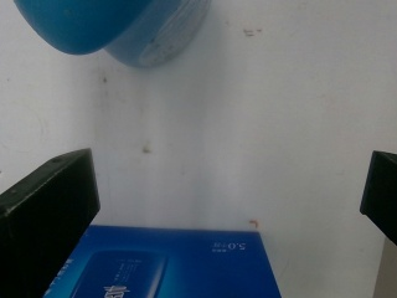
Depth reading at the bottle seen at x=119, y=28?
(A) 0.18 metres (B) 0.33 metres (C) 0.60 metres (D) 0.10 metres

D

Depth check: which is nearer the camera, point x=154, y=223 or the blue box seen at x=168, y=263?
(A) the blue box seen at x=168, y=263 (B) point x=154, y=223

A

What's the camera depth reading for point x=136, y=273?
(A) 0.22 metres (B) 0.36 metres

A

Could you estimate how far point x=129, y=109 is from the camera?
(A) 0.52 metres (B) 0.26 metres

B

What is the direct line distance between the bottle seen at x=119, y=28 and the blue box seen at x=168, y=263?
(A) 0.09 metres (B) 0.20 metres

B

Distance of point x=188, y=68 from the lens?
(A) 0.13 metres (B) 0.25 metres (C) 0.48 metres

B

